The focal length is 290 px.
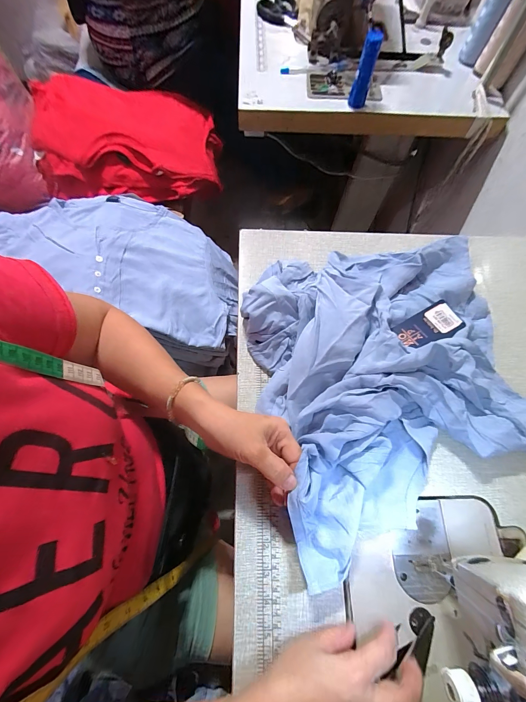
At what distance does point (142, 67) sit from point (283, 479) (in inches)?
46.96

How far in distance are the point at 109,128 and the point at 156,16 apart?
30.6 centimetres

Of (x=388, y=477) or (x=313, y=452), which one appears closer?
(x=313, y=452)

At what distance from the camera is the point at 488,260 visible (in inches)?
18.35

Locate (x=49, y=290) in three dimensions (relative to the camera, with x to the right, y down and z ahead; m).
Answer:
(-0.213, -0.057, 0.293)

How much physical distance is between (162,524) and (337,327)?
32.5cm

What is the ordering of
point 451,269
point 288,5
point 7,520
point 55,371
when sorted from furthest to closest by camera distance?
1. point 288,5
2. point 451,269
3. point 55,371
4. point 7,520

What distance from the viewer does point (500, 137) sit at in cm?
64.3

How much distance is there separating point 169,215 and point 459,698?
2.638ft

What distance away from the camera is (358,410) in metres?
0.305

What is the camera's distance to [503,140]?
638 millimetres

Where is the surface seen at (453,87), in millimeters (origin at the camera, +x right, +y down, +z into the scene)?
(403, -550, 664)

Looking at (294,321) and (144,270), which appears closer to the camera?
(294,321)

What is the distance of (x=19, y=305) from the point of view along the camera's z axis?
249mm

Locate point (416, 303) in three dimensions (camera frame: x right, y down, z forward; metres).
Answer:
(0.202, -0.058, 0.389)

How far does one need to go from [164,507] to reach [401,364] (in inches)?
13.25

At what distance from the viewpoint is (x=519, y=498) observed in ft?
1.064

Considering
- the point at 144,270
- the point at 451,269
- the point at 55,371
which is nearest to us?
the point at 55,371

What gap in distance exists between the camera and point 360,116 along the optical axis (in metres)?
0.603

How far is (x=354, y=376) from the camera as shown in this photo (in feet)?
1.055

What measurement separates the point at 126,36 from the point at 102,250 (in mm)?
703

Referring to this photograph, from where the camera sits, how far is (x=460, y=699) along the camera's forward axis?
15.8 cm

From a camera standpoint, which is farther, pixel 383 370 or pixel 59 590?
pixel 383 370
